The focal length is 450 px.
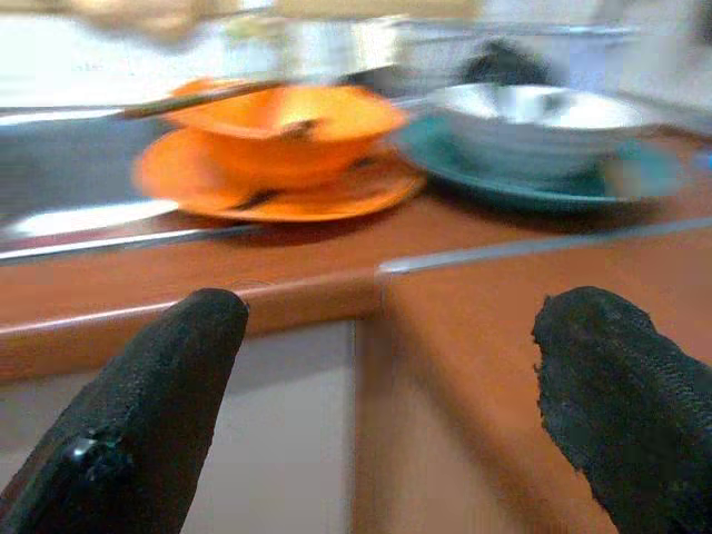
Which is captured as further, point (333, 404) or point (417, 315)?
point (333, 404)

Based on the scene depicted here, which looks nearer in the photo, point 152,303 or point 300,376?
point 152,303

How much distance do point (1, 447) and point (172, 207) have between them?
181 mm

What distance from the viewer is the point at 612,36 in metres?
0.55

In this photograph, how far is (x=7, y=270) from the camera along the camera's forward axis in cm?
26.4

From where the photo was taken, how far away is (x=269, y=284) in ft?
0.85

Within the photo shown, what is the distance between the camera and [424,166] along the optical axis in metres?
0.35

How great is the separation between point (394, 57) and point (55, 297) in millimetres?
542

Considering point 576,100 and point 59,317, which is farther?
point 576,100

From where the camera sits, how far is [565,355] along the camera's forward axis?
87mm

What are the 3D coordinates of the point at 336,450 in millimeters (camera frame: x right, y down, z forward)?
(-17, 165, 391)

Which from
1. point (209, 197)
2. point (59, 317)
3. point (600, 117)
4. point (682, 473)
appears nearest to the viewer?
point (682, 473)

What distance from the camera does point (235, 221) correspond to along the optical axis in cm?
31.8

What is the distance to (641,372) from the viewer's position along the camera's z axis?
6.8cm

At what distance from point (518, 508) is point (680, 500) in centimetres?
12.8

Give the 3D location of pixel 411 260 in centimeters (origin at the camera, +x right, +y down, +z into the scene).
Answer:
(3.5, 0.0, 28.5)

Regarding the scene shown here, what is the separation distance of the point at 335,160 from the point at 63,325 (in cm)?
19.3

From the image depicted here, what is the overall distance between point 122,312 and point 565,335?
0.730 ft

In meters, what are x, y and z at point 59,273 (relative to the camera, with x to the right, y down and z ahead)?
(-0.174, 0.007, 0.263)

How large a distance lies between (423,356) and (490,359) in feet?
0.11

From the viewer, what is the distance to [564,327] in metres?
0.09

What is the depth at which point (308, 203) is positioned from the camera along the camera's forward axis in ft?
1.09

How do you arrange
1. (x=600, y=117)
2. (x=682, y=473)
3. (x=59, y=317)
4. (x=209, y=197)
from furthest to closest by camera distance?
(x=600, y=117) > (x=209, y=197) > (x=59, y=317) > (x=682, y=473)
